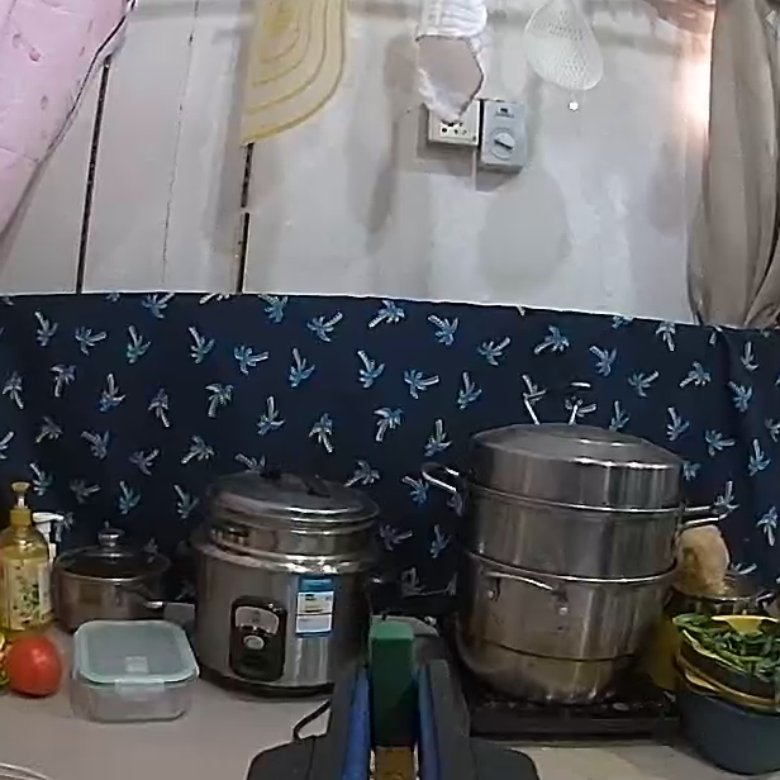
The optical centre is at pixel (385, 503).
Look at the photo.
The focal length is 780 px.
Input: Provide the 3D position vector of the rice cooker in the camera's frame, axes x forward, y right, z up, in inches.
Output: [37.1, -5.2, -5.7]
